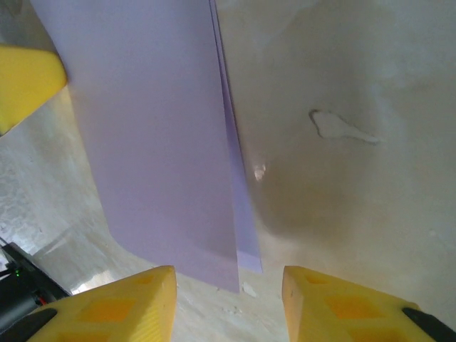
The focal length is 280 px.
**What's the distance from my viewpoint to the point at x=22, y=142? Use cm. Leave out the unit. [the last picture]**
21.1

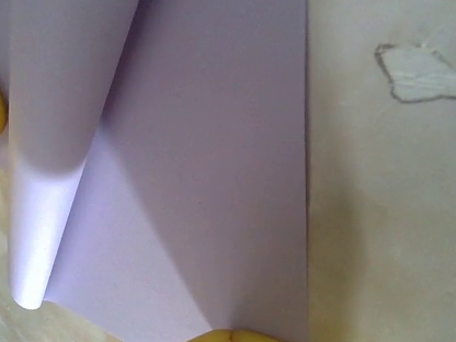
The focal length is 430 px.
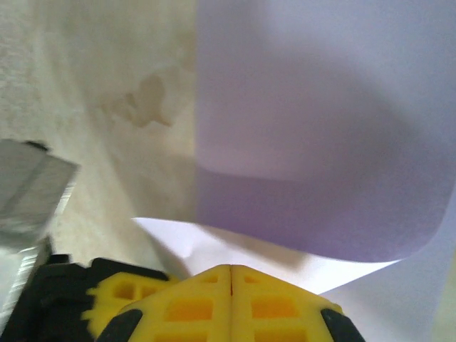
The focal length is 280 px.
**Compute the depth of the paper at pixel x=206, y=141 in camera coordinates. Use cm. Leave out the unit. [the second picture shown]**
7.9

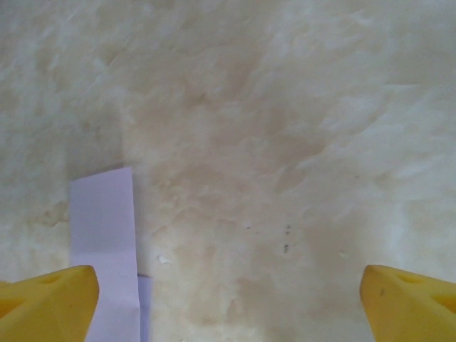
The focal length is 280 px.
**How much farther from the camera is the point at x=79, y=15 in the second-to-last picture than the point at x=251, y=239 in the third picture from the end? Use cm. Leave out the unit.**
11.1

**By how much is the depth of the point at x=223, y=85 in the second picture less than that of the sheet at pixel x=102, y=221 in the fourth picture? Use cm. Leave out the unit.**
22.0

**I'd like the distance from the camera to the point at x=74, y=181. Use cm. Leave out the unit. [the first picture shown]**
18.2

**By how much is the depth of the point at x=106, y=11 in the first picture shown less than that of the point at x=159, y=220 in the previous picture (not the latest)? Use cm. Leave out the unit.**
6.4

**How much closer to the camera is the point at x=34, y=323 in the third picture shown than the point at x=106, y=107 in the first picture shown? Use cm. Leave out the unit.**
2.2

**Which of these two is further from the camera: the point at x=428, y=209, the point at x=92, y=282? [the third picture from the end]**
point at x=92, y=282

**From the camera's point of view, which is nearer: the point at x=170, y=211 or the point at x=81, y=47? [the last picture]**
point at x=170, y=211

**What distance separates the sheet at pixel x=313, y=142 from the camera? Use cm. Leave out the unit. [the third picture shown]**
9.2

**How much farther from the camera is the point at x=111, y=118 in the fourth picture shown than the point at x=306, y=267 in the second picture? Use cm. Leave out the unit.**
23.6

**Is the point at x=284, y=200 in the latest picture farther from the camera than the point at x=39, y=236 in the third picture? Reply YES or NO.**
YES

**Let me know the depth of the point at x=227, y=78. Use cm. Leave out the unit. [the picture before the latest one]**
11.2

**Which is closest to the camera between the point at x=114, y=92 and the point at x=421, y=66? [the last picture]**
point at x=421, y=66

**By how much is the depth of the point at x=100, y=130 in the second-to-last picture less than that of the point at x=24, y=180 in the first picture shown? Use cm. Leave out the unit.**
5.2

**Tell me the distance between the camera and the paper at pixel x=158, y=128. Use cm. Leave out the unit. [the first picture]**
11.0

